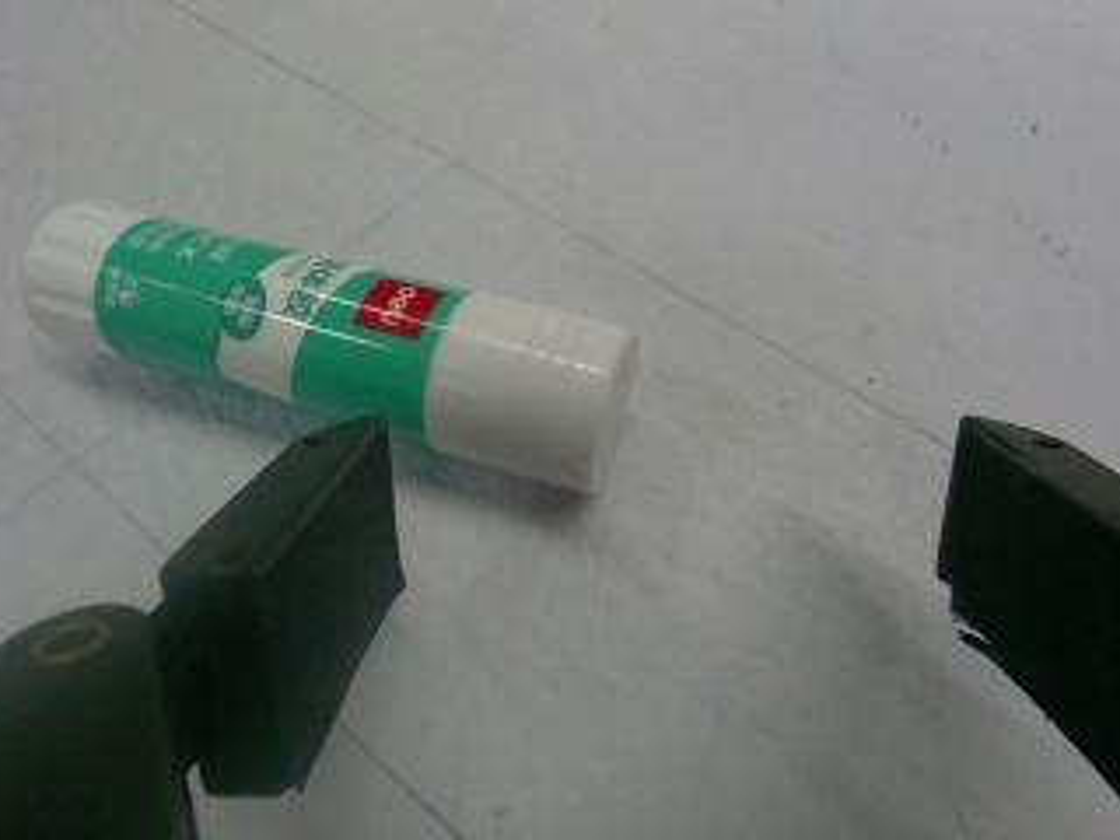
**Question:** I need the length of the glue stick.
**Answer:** 9.7 centimetres

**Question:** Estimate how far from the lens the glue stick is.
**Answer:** 10.9 centimetres

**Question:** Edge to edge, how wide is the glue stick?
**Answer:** 2.3 centimetres

